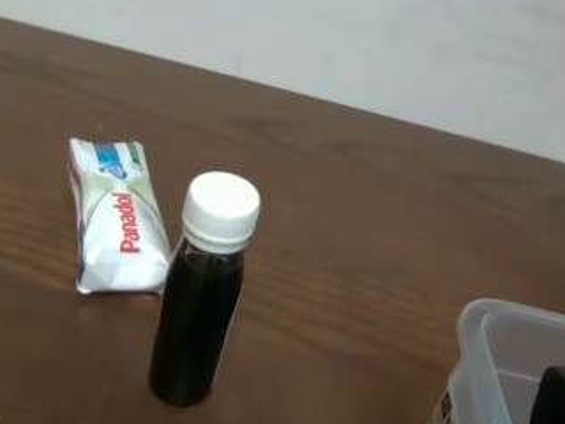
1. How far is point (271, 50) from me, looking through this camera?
approximately 578 millimeters
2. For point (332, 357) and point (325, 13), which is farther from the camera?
point (325, 13)
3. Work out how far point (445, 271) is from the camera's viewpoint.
approximately 416 millimeters
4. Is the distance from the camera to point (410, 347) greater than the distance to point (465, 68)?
no
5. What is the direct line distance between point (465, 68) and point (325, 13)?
approximately 148 millimeters
